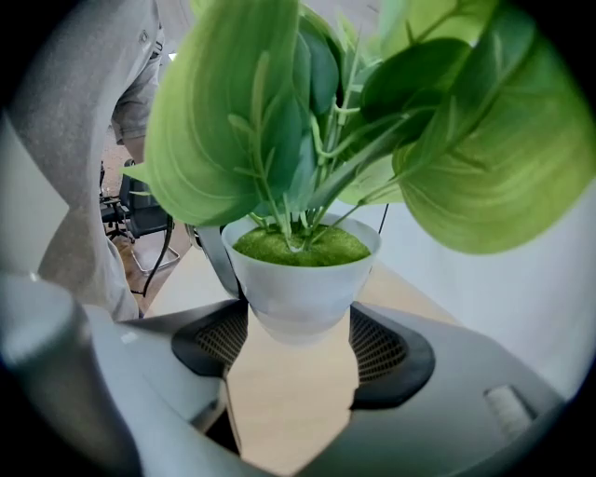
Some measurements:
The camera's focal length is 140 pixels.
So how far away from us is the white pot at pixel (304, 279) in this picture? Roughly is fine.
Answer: 7 centimeters.
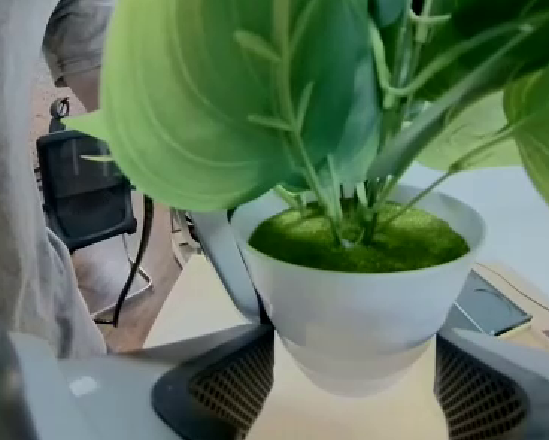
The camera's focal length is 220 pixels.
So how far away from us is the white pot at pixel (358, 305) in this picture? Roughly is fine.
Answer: 7 centimeters.
